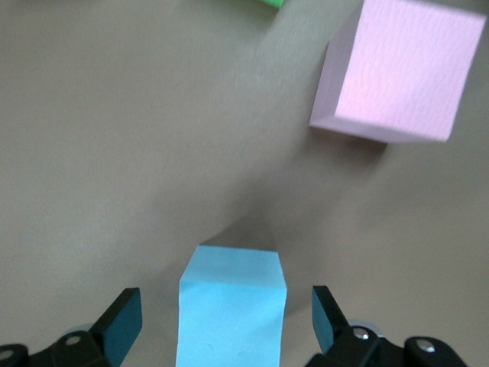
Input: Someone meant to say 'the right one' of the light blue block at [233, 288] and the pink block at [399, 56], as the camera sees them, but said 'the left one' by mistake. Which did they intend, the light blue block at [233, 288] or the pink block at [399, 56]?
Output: The pink block
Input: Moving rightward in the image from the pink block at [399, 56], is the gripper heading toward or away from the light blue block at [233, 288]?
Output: Away from
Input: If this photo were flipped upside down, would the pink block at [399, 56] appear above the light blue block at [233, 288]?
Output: No
